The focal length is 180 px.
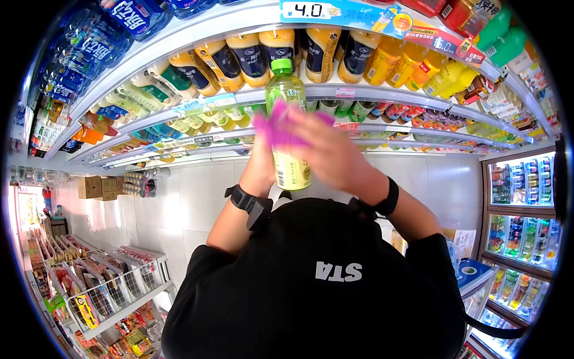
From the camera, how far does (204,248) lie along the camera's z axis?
0.332 metres

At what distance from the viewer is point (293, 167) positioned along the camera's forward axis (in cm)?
28.3

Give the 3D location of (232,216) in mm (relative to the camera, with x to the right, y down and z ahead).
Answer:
(-107, 68, 343)

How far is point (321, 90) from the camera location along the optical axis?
16.08 inches

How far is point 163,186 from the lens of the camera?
1441mm

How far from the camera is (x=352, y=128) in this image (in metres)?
0.664

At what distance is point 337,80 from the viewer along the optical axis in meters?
0.393

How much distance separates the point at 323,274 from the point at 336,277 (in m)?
0.017

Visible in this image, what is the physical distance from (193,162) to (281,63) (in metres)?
1.355

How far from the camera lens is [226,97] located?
40.9cm

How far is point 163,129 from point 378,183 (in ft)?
2.566

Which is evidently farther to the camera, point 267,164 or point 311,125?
point 267,164

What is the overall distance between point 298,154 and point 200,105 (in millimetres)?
352

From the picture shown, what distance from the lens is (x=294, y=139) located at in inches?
9.42

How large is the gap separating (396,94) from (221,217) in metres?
0.540

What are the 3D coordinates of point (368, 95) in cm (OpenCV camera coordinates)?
(21.3, -22.7, 41.3)

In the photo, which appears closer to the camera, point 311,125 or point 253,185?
point 311,125

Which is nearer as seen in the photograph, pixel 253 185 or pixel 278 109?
pixel 278 109

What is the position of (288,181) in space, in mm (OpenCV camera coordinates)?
(1, 1, 295)

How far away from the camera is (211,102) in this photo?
0.422 metres

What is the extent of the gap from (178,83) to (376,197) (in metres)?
0.483
